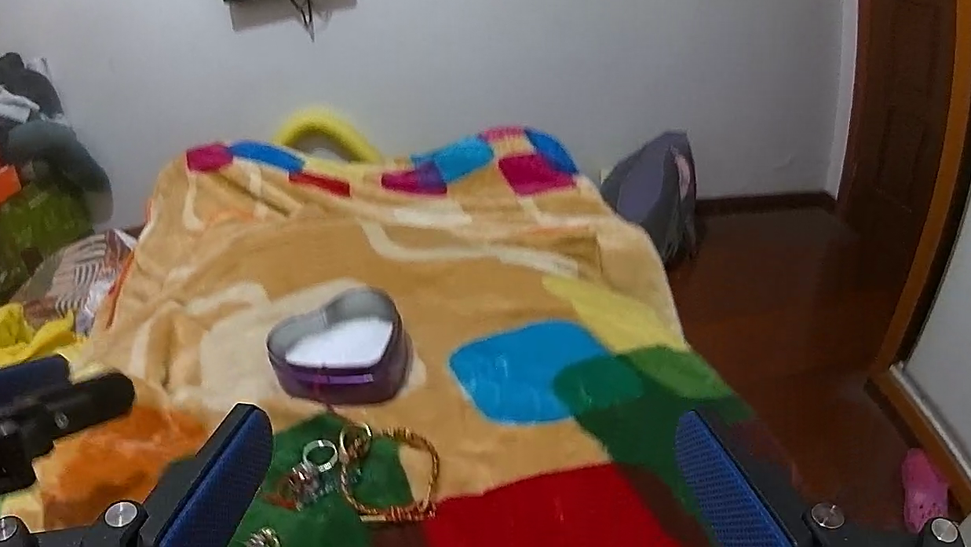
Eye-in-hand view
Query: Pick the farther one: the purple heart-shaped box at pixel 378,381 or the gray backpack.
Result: The gray backpack, by depth.
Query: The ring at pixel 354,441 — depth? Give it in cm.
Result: 26.4 cm from the camera.
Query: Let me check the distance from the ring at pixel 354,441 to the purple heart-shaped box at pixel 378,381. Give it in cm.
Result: Best guess: 4.7 cm.
